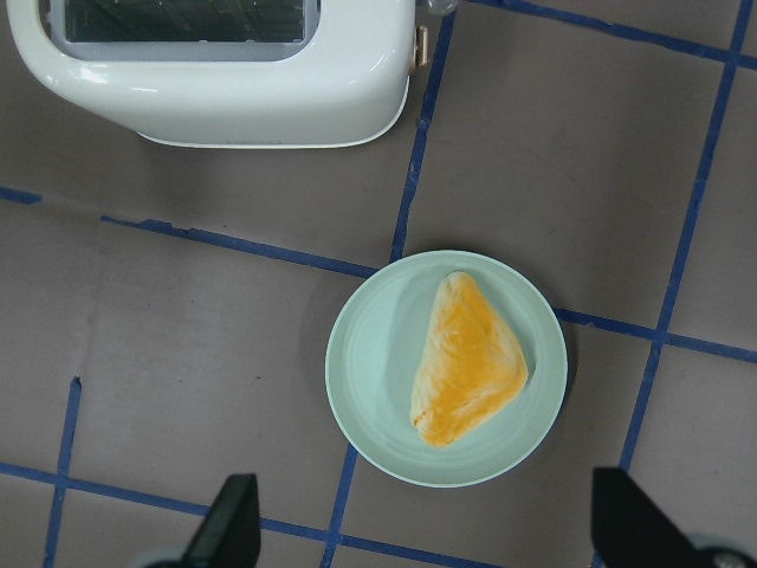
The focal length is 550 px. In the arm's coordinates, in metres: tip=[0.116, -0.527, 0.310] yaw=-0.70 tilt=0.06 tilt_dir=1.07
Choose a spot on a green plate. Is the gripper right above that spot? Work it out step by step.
Green plate: pixel (376, 337)
Going straight down, the gripper lands at: (401, 338)
Gap right in the picture ≈ -0.020 m
Gap up in the picture ≈ 0.002 m
Picture right, in the arm's axes = (cos(yaw), sin(yaw)) = (cos(-0.70), sin(-0.70)) = (0.765, -0.644)
Picture up, in the arm's axes = (-sin(yaw), cos(yaw)) = (0.644, 0.765)
Move = gap right × picture right + gap up × picture up = -0.020 × (0.765, -0.644) + 0.002 × (0.644, 0.765) = (-0.014, 0.014) m
Target = tip + move = (0.116, -0.527) + (-0.014, 0.014) = (0.102, -0.513) m
Distance to move = √((-0.014)² + 0.014²) = 0.01980 m
Lined up (within 0.02 m)? 0.01980 < 0.02, so yes
